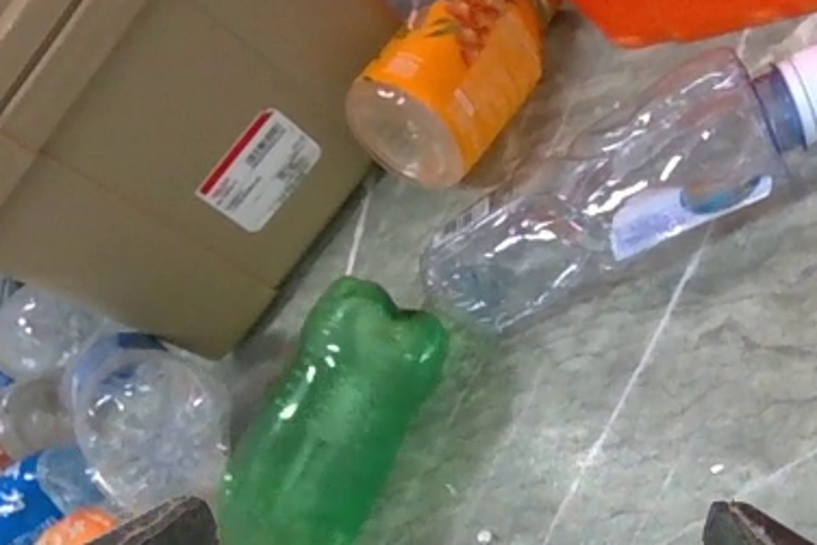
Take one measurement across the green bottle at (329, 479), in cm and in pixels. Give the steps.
True size ≈ 6.1 cm
Edge pixels: (246, 435), (375, 504)
Size in pixels = √((375 - 246)² + (504 - 435)²) = 146 px
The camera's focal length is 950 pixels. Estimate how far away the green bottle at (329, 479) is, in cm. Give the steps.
Distance = focal length × true size / size in pixels = 950 × 6.1 / 146 = 39.7 cm
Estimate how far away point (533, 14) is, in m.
0.435
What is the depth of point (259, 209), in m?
0.468
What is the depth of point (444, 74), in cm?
39.8
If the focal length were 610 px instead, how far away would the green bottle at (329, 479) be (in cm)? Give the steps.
Distance = focal length × true size / size in pixels = 610 × 6.1 / 146 = 25.5 cm
